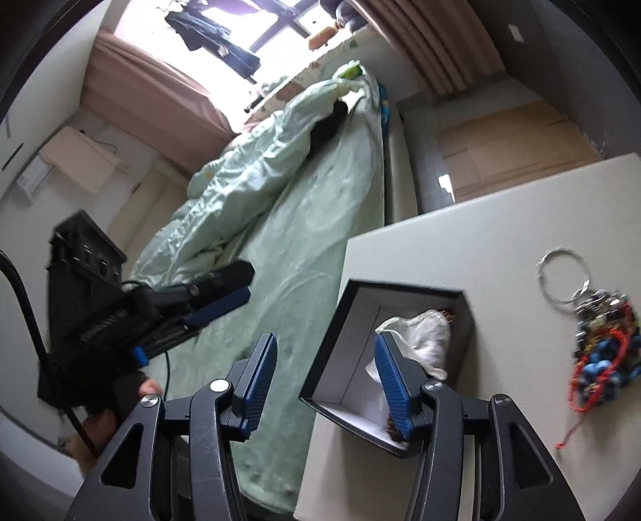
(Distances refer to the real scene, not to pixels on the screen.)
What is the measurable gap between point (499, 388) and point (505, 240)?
13.3 centimetres

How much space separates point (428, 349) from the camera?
0.13m

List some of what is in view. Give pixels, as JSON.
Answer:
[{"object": "thin silver ring", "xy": [560, 272]}]

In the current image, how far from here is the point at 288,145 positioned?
0.62 metres

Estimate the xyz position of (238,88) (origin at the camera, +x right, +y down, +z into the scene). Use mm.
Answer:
(-906, -1971, 1935)

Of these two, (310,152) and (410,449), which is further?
(310,152)

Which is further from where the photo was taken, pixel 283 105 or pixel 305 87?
pixel 283 105

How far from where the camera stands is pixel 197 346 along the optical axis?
0.54 metres

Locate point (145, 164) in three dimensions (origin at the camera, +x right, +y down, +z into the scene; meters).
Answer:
(-1.802, -1.121, 1.825)

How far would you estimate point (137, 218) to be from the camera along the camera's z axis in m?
1.75

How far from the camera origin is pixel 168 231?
118.0cm

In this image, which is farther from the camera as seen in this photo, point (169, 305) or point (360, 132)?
point (360, 132)

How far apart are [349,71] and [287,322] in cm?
117.4

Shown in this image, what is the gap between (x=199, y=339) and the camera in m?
0.55

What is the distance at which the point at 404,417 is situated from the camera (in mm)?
69

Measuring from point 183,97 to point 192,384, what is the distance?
74.35 inches

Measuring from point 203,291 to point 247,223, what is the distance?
0.61 meters

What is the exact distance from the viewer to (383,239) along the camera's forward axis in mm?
297
